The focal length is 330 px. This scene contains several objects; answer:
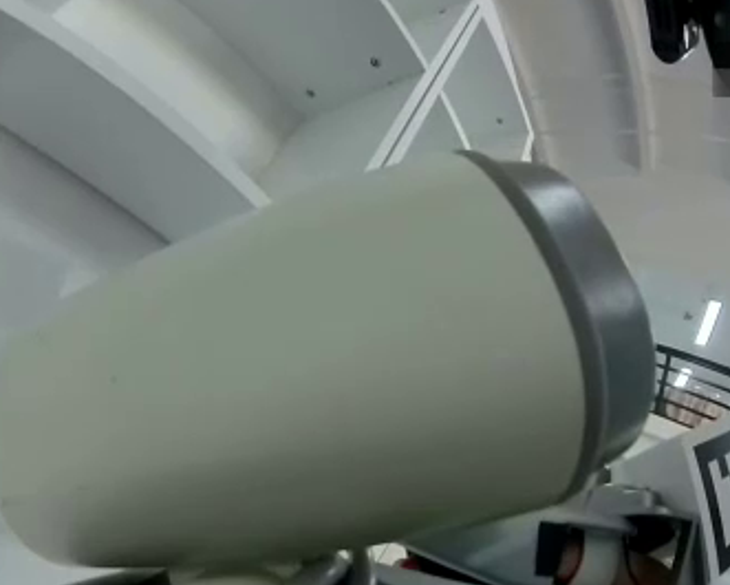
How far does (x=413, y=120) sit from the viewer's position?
407 millimetres

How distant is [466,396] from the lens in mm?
53

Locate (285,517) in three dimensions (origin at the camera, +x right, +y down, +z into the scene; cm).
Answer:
(-1.3, 4.2, 5.2)

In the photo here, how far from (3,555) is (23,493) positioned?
1.456 ft

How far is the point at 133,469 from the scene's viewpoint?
4.6cm

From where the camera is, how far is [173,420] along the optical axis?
0.158 feet

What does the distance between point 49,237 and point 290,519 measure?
455 mm

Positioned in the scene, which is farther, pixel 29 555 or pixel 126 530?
pixel 29 555

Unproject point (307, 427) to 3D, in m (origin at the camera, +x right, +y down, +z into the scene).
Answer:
(-0.009, 0.021, 0.050)

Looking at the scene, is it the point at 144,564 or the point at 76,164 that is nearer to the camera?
the point at 144,564

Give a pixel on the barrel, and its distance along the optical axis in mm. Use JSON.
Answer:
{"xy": [296, 380], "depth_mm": 51}

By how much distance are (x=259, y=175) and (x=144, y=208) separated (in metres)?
0.211

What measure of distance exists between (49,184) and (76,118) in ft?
0.545

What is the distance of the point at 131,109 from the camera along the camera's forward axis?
190 millimetres

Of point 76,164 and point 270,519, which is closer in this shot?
point 270,519

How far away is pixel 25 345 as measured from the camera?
2.18 inches

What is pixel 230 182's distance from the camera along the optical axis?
0.237 meters

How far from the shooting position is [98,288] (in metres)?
0.064
